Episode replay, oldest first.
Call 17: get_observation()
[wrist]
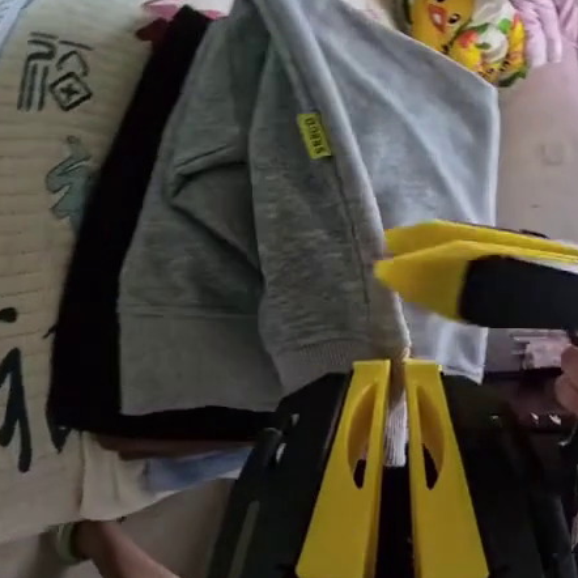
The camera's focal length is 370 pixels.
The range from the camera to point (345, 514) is 6.5 cm.
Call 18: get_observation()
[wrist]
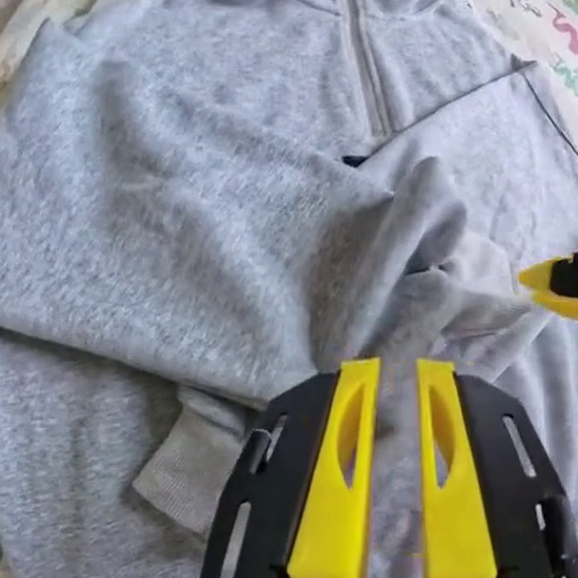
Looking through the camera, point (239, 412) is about 21.4 cm away.
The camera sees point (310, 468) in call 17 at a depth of 7.8 cm.
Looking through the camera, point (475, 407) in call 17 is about 8.6 cm away.
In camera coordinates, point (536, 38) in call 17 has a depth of 84.5 cm.
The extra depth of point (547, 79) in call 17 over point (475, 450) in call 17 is 102.2 cm.
